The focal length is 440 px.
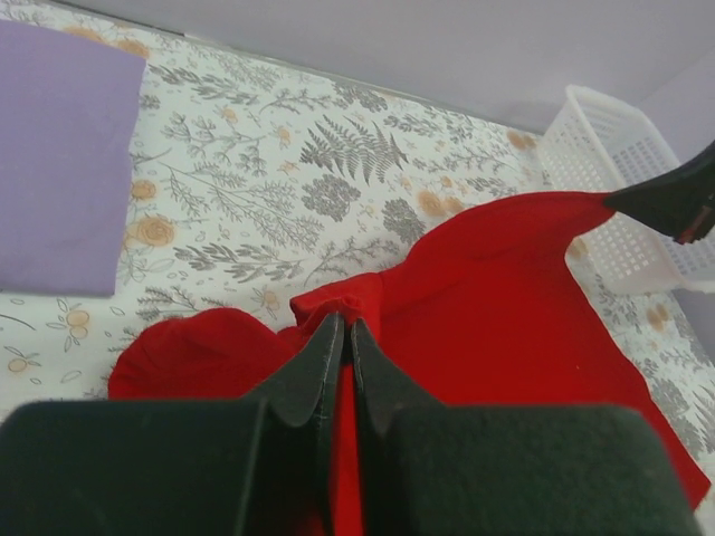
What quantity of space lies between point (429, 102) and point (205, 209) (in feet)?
1.437

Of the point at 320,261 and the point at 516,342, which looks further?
the point at 516,342

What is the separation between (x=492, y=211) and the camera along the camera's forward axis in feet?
1.608

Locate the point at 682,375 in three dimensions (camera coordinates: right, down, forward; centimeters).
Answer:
(49.0, 15.2, 63.6)

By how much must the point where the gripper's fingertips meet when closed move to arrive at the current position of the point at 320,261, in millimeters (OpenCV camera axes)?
(-25, -28, 260)

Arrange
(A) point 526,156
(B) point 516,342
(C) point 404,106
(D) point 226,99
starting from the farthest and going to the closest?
1. (A) point 526,156
2. (C) point 404,106
3. (B) point 516,342
4. (D) point 226,99

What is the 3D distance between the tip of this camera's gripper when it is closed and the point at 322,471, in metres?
0.097

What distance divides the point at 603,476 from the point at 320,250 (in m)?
0.390

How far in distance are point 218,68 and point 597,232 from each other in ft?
1.831

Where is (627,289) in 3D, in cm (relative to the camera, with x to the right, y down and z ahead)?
(40.0, 2.5, 62.3)

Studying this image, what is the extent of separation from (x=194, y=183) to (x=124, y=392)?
19.0 centimetres

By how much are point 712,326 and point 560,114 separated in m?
0.440

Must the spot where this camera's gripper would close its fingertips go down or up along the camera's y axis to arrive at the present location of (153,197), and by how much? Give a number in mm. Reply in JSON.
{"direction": "up", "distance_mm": 79}

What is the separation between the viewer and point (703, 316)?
731 mm

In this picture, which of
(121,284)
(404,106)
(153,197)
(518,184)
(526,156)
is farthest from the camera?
(526,156)

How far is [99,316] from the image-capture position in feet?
0.973

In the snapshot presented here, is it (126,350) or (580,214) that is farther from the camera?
(580,214)

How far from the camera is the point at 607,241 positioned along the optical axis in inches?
24.68

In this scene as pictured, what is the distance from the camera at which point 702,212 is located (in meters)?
0.456

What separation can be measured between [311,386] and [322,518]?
0.023 metres

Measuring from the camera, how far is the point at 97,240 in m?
0.304

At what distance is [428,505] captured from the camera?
0.028 meters

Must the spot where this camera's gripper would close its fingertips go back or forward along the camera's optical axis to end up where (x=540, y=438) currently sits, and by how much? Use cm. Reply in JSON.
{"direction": "back", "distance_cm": 11.8}

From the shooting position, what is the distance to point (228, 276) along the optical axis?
0.357m

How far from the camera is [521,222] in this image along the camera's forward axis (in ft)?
1.657

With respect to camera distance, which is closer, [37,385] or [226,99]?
[37,385]

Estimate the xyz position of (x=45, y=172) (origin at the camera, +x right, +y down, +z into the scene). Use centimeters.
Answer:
(-21.3, -7.0, 30.4)
